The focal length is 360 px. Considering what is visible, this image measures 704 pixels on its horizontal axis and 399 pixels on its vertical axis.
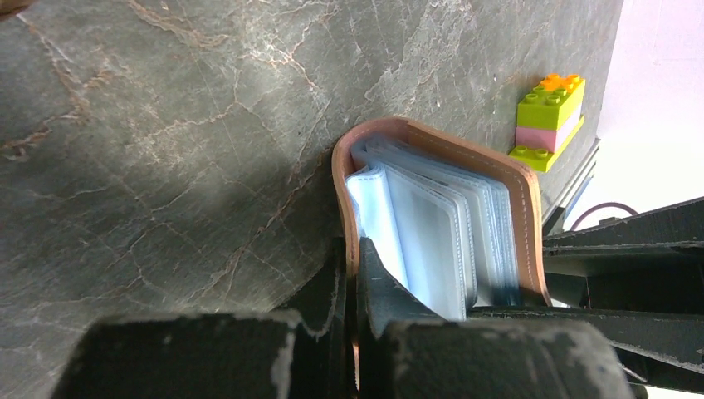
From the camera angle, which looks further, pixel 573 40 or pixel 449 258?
pixel 573 40

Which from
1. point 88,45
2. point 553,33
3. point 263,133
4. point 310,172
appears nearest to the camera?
point 88,45

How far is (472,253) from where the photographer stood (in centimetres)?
14.0

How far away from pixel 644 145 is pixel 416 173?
614 millimetres

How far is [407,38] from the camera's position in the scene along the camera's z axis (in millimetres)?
164

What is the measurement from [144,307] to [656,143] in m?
0.71

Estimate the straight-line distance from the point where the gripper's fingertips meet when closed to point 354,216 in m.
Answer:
0.03

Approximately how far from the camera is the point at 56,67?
0.08 meters

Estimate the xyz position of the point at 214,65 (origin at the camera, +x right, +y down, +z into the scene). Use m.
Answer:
(-0.042, -0.039, 0.103)

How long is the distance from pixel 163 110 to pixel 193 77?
0.01 m

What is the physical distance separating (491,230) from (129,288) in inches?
4.77

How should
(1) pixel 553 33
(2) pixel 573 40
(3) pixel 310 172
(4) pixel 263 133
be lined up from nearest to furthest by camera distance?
(4) pixel 263 133, (3) pixel 310 172, (1) pixel 553 33, (2) pixel 573 40

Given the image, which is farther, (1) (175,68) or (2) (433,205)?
(2) (433,205)

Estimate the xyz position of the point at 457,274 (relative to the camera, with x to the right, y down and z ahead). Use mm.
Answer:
(38, 29, 139)

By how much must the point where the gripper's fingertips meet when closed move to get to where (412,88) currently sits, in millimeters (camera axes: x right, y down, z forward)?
(29, -74, 27)

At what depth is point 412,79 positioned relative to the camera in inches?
6.87

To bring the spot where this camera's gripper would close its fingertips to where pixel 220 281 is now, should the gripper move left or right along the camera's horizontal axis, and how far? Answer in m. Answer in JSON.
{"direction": "left", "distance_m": 0.046}

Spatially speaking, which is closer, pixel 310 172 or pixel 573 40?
pixel 310 172

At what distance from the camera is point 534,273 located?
0.441ft

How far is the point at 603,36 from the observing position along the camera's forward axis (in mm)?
446

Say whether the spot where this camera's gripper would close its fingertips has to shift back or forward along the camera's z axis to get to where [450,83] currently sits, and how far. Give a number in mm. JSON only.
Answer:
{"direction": "forward", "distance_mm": 53}

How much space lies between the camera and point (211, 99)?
0.345 ft

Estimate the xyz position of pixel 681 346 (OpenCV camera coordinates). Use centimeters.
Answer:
(10.7, 4.8, 11.8)

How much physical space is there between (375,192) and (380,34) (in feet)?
0.22

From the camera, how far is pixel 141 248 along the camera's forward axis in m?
0.10

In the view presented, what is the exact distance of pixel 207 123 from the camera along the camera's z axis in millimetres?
106
